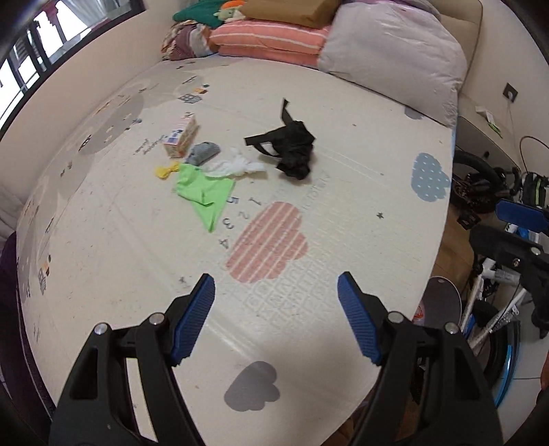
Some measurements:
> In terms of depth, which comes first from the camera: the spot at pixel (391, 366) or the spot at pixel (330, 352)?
the spot at pixel (391, 366)
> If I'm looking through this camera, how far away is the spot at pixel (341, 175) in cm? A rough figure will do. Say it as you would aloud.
thirty-nine centimetres
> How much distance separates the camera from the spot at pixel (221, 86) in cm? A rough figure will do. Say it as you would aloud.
fifty-nine centimetres
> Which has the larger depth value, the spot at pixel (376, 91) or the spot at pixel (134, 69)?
the spot at pixel (134, 69)
